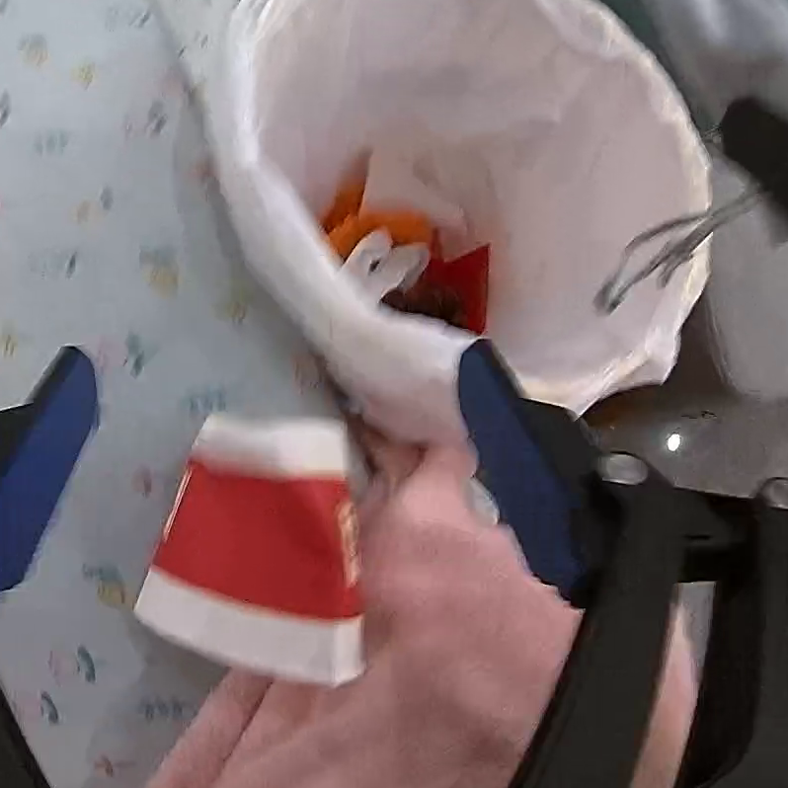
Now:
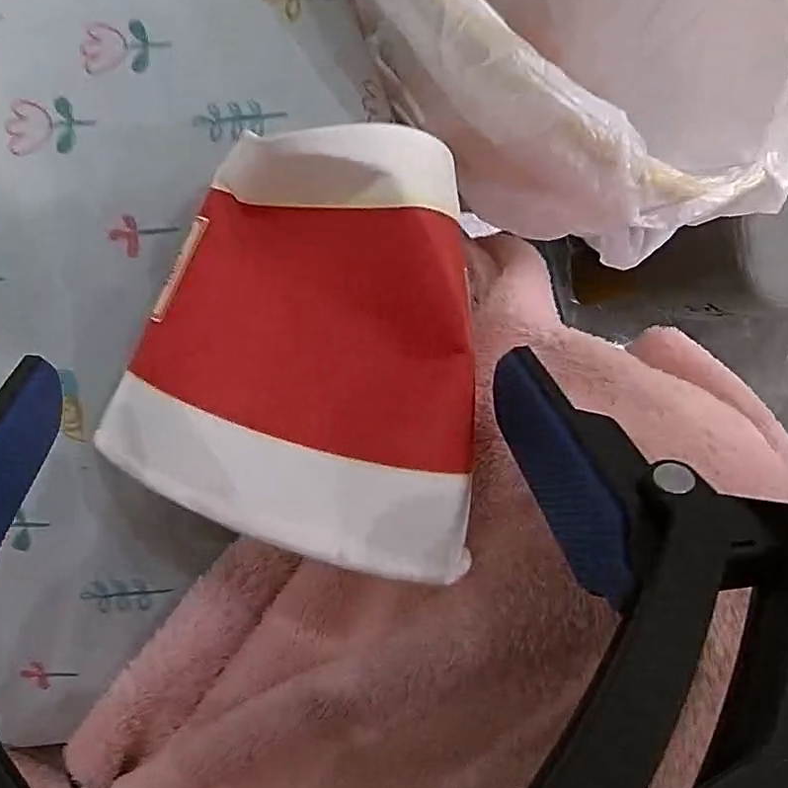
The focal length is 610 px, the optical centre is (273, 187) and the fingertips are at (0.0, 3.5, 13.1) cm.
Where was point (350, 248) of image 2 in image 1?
[275, 498]
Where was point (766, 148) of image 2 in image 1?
[652, 326]
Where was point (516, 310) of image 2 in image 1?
[407, 509]
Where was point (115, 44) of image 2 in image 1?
[118, 354]
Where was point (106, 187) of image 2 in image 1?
[124, 453]
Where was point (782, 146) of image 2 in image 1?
[666, 322]
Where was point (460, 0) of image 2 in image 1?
[344, 314]
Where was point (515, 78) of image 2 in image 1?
[390, 355]
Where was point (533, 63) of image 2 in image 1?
[410, 335]
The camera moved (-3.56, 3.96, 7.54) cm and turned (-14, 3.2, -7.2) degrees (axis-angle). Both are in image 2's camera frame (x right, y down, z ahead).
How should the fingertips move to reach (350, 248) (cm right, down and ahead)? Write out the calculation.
Same point in image 1: (275, 498)
Lens distortion: large, but it mostly cancels out here
With the camera's turn undone = (275, 498) rotated by (14, -3.2, 7.2) degrees = (215, 325)
Parallax in x = 215 - 350 = -135 px
Pixels from centre = 215 - 273 = -58 px
Depth = (focal length * move right - pixels from centre * move ahead) / parallax = (610 * (-3.56) - (-58) * 7.54) / (-135) = (-2171.6 - (-437.32)) / (-135) = -1734.28 / (-135) = 12.8 cm
Right of the camera = (x - centre x) * depth / focal length = (350 - 273) * 12.8 / 610 = 1.6 cm
Down from the camera = (y - centre y) * depth / focal length = (248 - 187) * 12.8 / 610 = 1.3 cm
Offset = (right, down, depth) - fingertips = (1.6, 1.3, 12.8) - (0.0, 3.5, 13.1) = (1.6, -2.2, -0.3) cm
Between the fingers? no
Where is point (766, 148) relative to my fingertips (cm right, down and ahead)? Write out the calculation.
Same point in image 1: (652, 326)
Lens distortion: too large to triangulate
Depth: about 17.1 cm
Right of the camera: about 18.3 cm
Down from the camera: about -1.4 cm
Offset = (right, down, depth) - fingertips = (18.3, -1.4, 17.1) - (0.0, 3.5, 13.1) = (18.3, -4.9, 4.0) cm
Between the fingers? no
